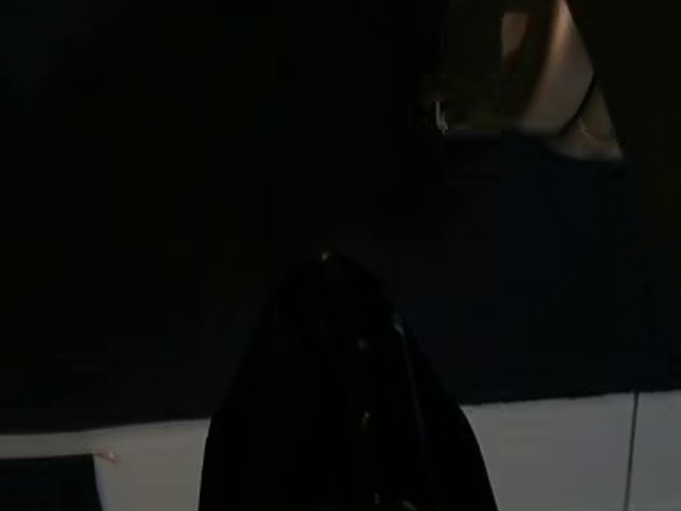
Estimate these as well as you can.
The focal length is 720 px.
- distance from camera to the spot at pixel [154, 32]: 46.0 centimetres.
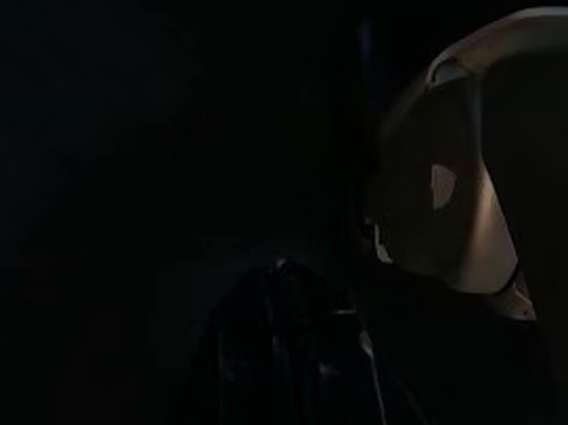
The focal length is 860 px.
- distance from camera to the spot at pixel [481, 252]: 32.2 centimetres.
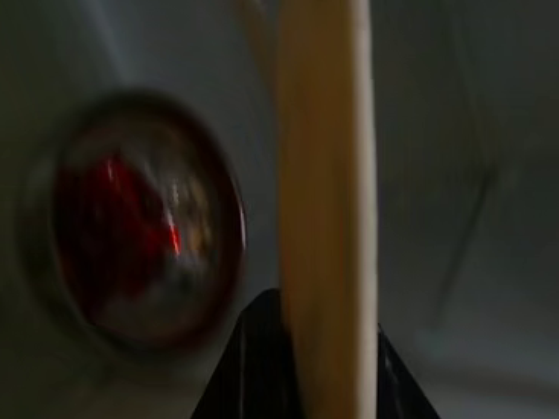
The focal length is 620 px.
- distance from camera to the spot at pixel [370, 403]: 6.3 centimetres.
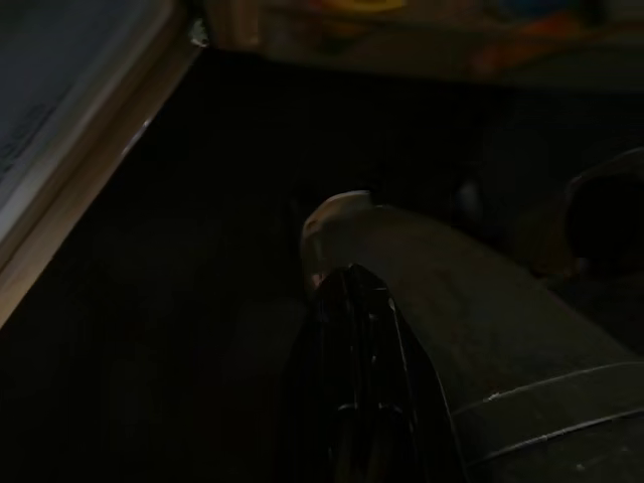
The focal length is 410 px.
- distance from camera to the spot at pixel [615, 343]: 10.5 centimetres.
